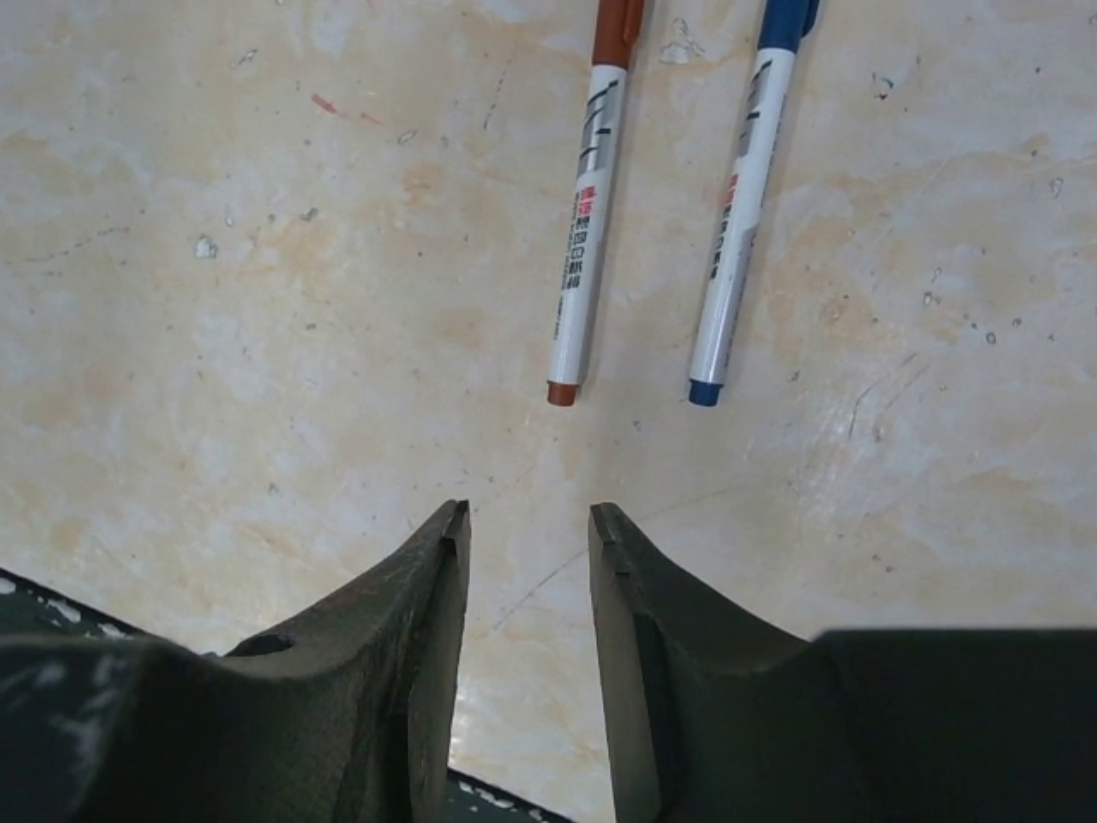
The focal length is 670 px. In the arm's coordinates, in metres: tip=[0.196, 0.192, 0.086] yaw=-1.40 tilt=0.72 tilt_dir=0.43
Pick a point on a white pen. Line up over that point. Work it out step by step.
White pen: pixel (737, 222)
Going straight down, the gripper lands at: (584, 438)
Offset right in the image ≈ 0.045 m
Offset up in the image ≈ 0.067 m
Image right, in the arm's axes = (cos(yaw), sin(yaw)) = (cos(-1.40), sin(-1.40)) = (0.170, -0.985)
Image up, in the arm's axes = (-sin(yaw), cos(yaw)) = (0.985, 0.170)
Move = offset right × image right + offset up × image up = 0.045 × (0.170, -0.985) + 0.067 × (0.985, 0.170) = (0.074, -0.033) m
Target = tip + move = (0.196, 0.192) + (0.074, -0.033) = (0.270, 0.159) m
Distance to move = √(0.074² + (-0.033)²) = 0.081 m
Lined up already (within 0.02 m)? 0.081 ≥ 0.02, so no
